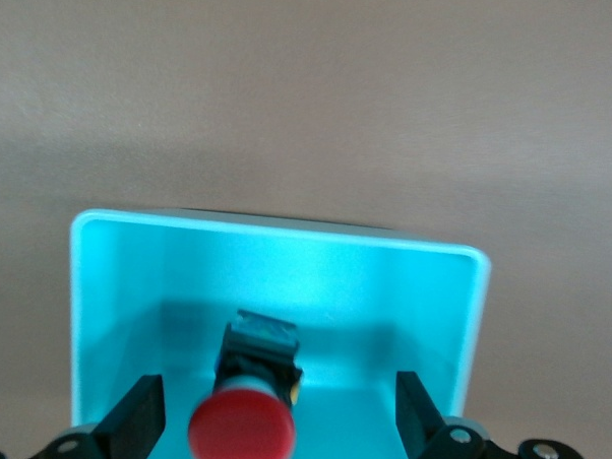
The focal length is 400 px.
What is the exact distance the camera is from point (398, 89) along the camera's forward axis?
19.7 cm

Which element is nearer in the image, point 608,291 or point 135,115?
point 135,115

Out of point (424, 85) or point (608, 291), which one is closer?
point (424, 85)

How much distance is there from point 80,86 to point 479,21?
19.8 cm

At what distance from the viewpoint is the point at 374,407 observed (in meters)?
0.219

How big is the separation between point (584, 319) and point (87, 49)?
0.983 feet

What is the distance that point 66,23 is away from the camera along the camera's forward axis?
187 millimetres

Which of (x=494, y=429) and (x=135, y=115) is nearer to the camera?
(x=135, y=115)

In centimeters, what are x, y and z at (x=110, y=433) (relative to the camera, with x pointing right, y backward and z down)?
(-5.7, -11.3, 5.9)

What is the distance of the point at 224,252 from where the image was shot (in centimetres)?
21.2

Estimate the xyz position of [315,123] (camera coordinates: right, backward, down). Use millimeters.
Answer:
(5, -199, -53)

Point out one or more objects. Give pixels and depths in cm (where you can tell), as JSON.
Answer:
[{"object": "red button", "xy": [241, 431], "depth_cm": 13.8}, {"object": "cyan-blue box", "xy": [284, 235]}]

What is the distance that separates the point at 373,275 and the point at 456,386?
7.5 centimetres

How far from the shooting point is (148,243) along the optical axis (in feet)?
0.659

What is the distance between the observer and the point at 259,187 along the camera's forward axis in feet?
0.669

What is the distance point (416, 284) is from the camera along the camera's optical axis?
0.660ft

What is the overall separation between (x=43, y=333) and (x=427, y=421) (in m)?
0.208

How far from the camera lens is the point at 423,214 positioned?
20.8cm
